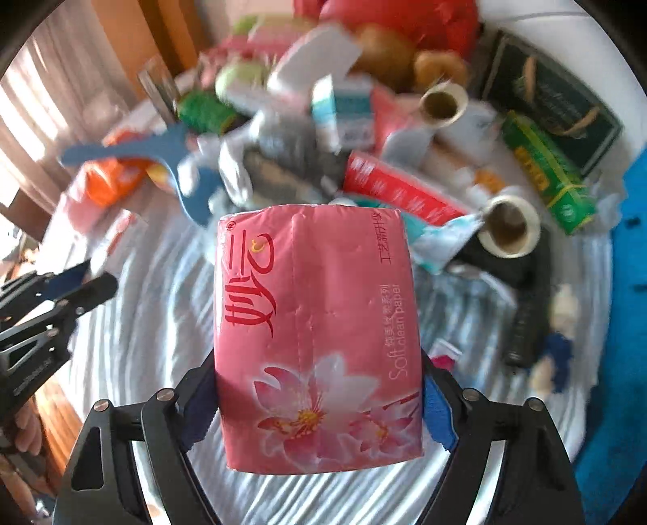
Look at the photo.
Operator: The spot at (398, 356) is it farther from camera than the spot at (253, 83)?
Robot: no
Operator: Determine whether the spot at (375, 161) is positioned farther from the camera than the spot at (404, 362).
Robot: yes
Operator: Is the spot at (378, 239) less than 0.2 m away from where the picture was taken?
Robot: yes
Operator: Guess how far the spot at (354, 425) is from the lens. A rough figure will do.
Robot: 0.08 m
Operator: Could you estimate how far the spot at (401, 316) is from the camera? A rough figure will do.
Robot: 0.09 m
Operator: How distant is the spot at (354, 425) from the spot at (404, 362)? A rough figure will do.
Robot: 0.03 m
